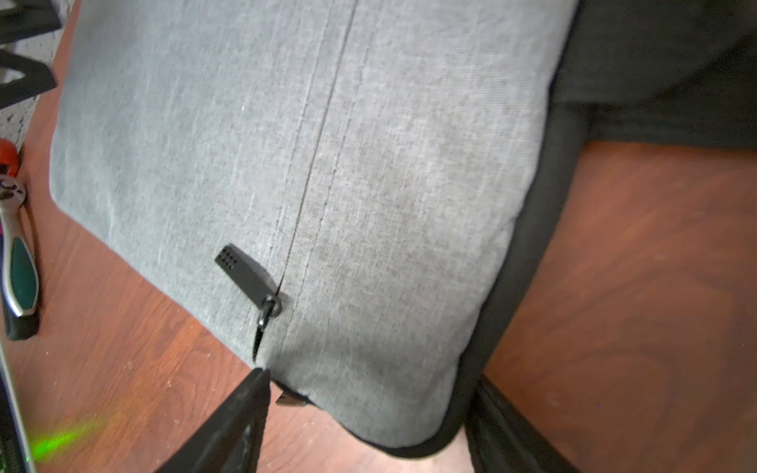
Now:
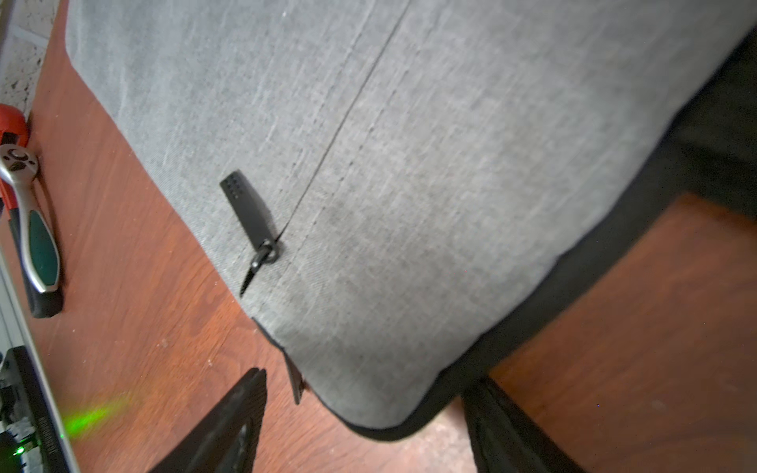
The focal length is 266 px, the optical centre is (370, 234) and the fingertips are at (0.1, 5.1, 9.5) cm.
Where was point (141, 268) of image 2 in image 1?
[113, 294]
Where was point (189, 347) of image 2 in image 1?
[152, 370]
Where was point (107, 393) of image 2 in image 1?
[74, 415]
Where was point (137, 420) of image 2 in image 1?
[100, 441]
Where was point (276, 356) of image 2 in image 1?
[229, 376]
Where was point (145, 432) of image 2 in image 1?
[107, 453]
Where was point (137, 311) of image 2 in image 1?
[107, 335]
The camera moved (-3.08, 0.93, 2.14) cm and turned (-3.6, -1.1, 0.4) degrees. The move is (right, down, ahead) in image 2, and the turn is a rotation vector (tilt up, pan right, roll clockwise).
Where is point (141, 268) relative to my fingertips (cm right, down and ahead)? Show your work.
In image 1: (113, 294)
Lens distortion: small
Corrected for the turn = (113, 294) rotated by (3.6, 1.1, -0.4) degrees = (126, 277)
Shift in x = 126 - 141 = -15 px
Pixels from centre = 126 - 370 = -244 px
Depth = (focal length × move right - pixels from centre × move ahead) / shift = (266 × (-3.08) - (-244) × 2.14) / (-15) = (-819.28 - (-522.16)) / (-15) = -297.12 / (-15) = 19.8 cm
Right of the camera = (x - centre x) × depth / focal length = (141 - 370) × 19.8 / 266 = -17.0 cm
Down from the camera = (y - centre y) × depth / focal length = (268 - 234) × 19.8 / 266 = 2.5 cm
From the fingertips = (right, down, depth) - fingertips = (-17.0, 2.5, 19.8) - (0.1, 5.1, 9.5) = (-17.1, -2.6, 10.3) cm
Is that point where the fingertips would close? no
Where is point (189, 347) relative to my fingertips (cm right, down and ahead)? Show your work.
In image 1: (152, 370)
Lens distortion: small
Corrected for the turn = (152, 370) rotated by (3.6, 1.1, -0.4) degrees = (167, 349)
Shift in x = 167 - 189 = -22 px
Pixels from centre = 167 - 370 = -203 px
Depth = (focal length × move right - pixels from centre × move ahead) / shift = (266 × (-3.08) - (-203) × 2.14) / (-22) = (-819.28 - (-434.42)) / (-22) = -384.86 / (-22) = 17.5 cm
Right of the camera ≈ -11.9 cm
Down from the camera ≈ 7.0 cm
From the fingertips = (right, down, depth) - fingertips = (-11.9, 7.0, 17.5) - (0.1, 5.1, 9.5) = (-12.0, 1.9, 8.0) cm
Is that point where the fingertips would close? no
